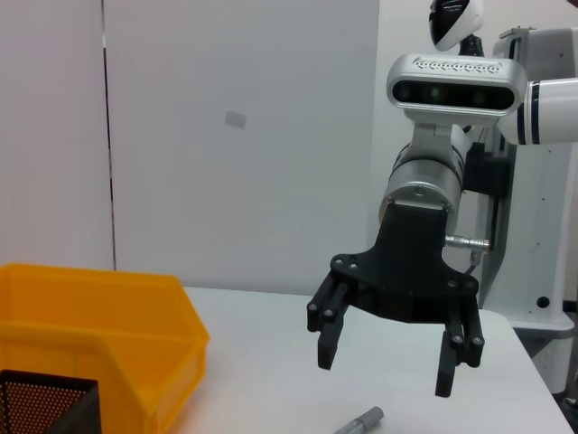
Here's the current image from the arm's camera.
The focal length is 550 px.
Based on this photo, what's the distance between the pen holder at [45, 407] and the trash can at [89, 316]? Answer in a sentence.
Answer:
It comes to 18.7 centimeters.
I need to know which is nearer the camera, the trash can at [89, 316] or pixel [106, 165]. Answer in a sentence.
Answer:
It's the trash can at [89, 316].
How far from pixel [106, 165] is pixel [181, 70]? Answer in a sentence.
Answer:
That's roughly 18.7 centimeters.
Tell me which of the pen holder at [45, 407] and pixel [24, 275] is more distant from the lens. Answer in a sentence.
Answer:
That's pixel [24, 275].
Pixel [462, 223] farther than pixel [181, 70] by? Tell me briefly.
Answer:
Looks like 179.0 centimeters.
